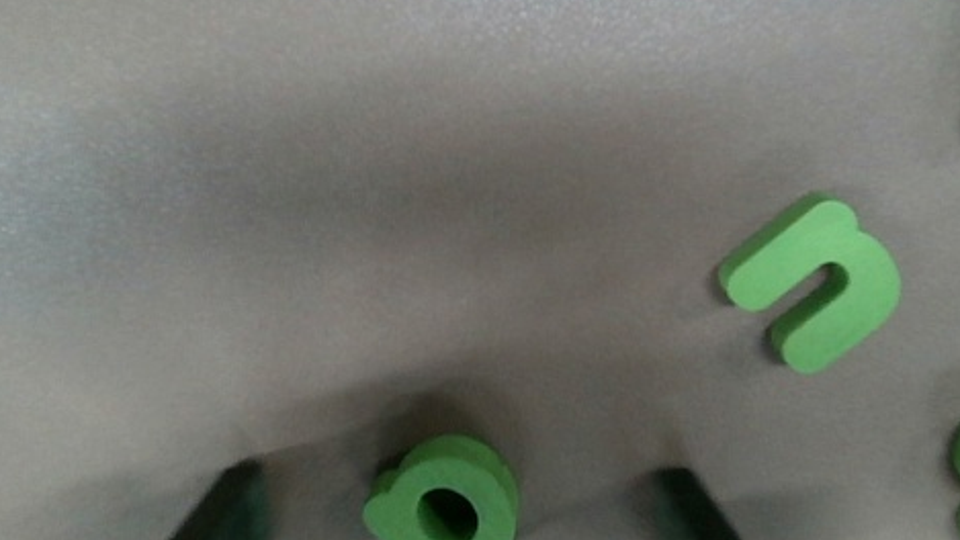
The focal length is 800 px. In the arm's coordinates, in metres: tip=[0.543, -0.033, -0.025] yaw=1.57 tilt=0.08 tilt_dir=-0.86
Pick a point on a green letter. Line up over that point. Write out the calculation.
Green letter: pixel (449, 522)
Spot straight below the gripper: (461, 489)
Error right in the picture ≈ 0.000 m
Error up in the picture ≈ 0.003 m
Picture right, in the arm's axes = (cos(yaw), sin(yaw)) = (cos(1.57), sin(1.57)) = (0.001, 1.000)
Picture up, in the arm's axes = (-sin(yaw), cos(yaw)) = (-1.000, 0.001)
Move = error right × picture right + error up × picture up = 0.000 × (0.001, 1.000) + 0.003 × (-1.000, 0.001) = (-0.003, 0.000) m
Target = tip + move = (0.543, -0.033) + (-0.003, 0.000) = (0.540, -0.033) m
Length of the move = √((-0.003)² + 0.000²) = 0.003 m
Lined up before the move (within 0.02 m)? 0.003 < 0.02, so yes
